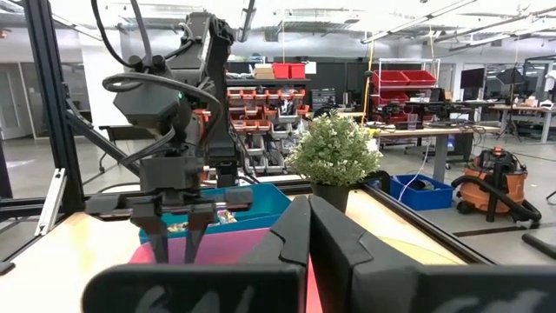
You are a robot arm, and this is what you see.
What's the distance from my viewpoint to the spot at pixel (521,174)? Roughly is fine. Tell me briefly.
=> Along the camera's viewing axis, the spot at pixel (521,174) is 263 cm out.
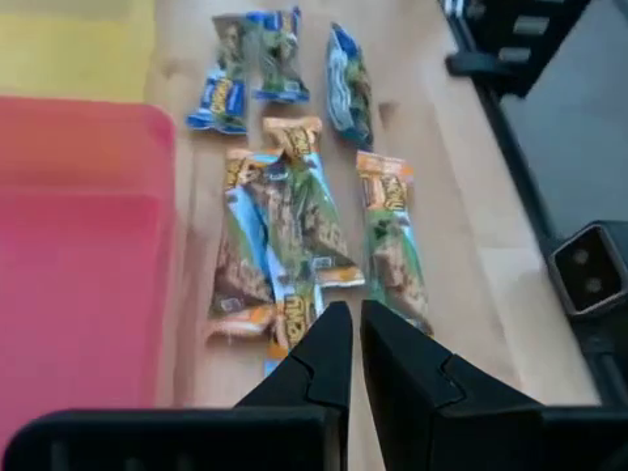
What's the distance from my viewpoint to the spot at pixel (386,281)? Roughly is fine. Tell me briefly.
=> Along the camera's viewing axis, the spot at pixel (386,281) is 24 cm out.
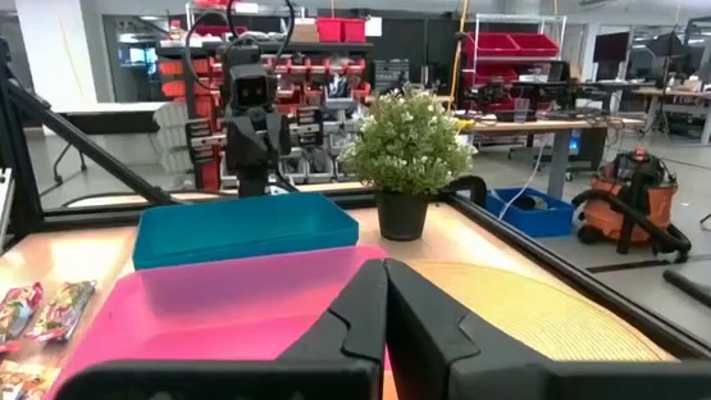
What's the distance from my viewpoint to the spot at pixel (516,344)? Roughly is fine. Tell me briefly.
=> Along the camera's viewing axis, the spot at pixel (516,344) is 6 cm out.
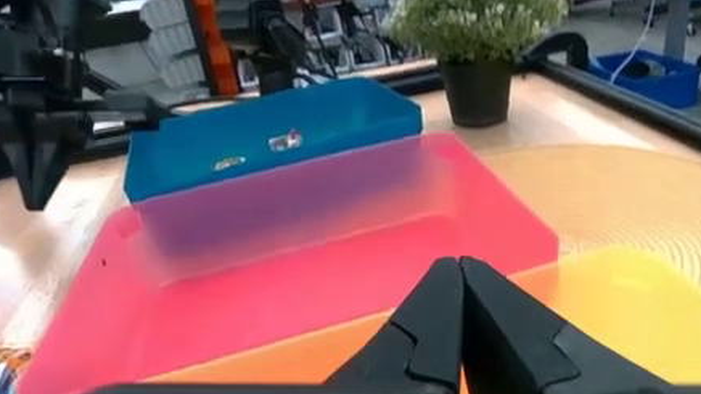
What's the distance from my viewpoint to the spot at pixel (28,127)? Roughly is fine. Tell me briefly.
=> Along the camera's viewing axis, the spot at pixel (28,127) is 45 cm out.
